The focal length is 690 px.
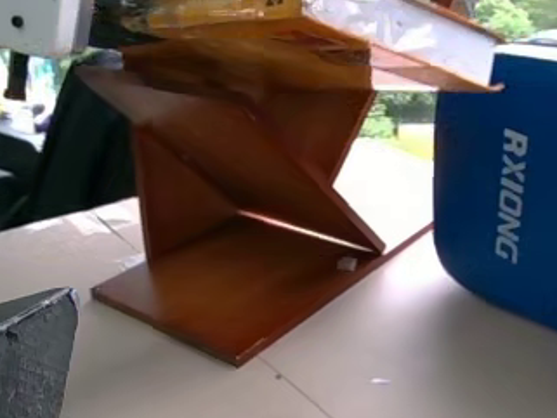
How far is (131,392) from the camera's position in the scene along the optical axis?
42.8cm

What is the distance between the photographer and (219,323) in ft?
1.57

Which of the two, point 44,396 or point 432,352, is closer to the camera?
point 44,396

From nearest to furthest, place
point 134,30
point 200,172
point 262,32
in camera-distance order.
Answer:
point 262,32 → point 134,30 → point 200,172

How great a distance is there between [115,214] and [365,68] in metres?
0.41

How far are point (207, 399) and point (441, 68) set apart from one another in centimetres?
23.8

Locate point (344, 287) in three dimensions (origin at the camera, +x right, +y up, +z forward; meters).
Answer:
(0.050, -0.061, 0.525)

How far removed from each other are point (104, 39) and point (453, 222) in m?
0.27

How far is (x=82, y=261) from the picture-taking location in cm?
60.9

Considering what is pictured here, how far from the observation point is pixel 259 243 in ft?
1.95

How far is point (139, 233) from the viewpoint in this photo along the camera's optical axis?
661 mm

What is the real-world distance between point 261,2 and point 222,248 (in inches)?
12.95

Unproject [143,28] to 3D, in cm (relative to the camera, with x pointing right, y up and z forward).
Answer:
(-7.7, 10.2, 39.0)

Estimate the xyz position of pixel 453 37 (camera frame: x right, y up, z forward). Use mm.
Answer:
(84, 82, 334)

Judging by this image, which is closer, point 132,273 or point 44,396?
point 44,396

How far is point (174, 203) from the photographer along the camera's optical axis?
1.956 ft

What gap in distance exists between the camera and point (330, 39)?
1.009 ft

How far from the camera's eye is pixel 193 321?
483 mm

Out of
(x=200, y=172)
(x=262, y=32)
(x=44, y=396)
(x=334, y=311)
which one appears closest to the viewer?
(x=44, y=396)

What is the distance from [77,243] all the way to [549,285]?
41.6 centimetres

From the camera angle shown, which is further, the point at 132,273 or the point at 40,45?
the point at 132,273

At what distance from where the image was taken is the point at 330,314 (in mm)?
499

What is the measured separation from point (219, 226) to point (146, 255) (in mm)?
81
